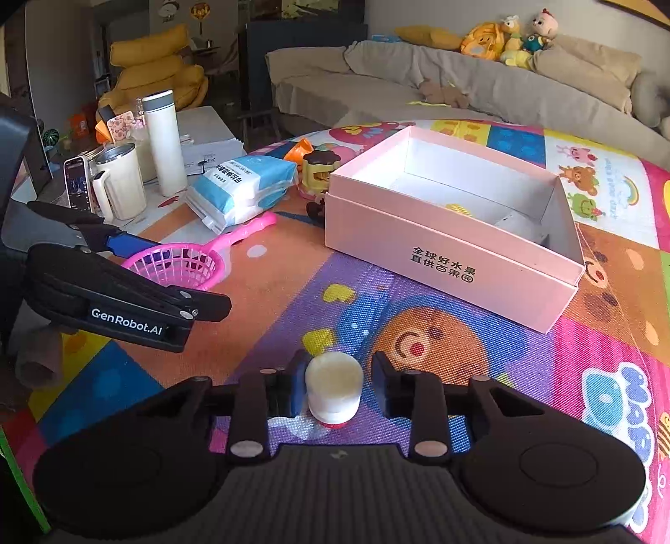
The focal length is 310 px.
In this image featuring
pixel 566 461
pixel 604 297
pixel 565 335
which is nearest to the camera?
pixel 566 461

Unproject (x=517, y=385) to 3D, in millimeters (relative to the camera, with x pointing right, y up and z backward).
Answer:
(118, -68, -175)

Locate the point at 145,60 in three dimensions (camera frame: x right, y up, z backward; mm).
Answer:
(-1424, 1634, -1522)

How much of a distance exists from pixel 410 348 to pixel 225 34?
4697 mm

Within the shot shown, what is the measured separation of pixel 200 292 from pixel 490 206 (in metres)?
0.331

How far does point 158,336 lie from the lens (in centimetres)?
13.0

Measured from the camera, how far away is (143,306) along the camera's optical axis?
0.401 ft

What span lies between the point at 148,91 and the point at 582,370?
99.22 inches

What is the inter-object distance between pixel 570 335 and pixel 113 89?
2.501 m

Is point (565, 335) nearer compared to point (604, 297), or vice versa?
point (565, 335)

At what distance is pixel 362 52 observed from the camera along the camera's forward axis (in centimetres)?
179.1

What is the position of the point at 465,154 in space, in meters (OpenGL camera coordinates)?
(0.152, 0.154, -0.331)

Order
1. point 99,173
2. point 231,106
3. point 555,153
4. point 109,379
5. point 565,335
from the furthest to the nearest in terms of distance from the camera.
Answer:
point 231,106 → point 99,173 → point 555,153 → point 565,335 → point 109,379

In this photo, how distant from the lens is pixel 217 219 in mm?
260

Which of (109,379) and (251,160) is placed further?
(251,160)

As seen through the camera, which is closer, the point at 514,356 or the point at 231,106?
the point at 514,356

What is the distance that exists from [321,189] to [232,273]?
14.0cm

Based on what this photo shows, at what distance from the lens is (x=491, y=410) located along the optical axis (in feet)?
0.222

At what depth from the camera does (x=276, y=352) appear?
192mm

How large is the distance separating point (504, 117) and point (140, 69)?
238.3 cm

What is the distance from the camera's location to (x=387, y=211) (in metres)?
0.216

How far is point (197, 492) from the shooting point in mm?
41

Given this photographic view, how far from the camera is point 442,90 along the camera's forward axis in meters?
1.179
